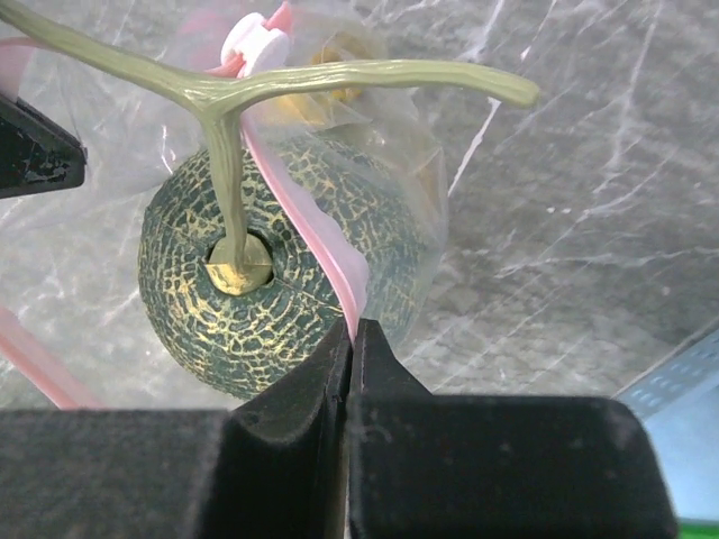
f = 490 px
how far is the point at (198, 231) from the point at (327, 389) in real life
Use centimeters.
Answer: 9.9
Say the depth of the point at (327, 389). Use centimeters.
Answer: 8.9
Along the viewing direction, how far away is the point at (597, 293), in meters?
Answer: 0.329
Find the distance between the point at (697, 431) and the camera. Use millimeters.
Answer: 308
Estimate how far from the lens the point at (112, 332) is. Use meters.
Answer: 0.401
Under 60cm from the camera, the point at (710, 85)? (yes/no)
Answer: Yes.
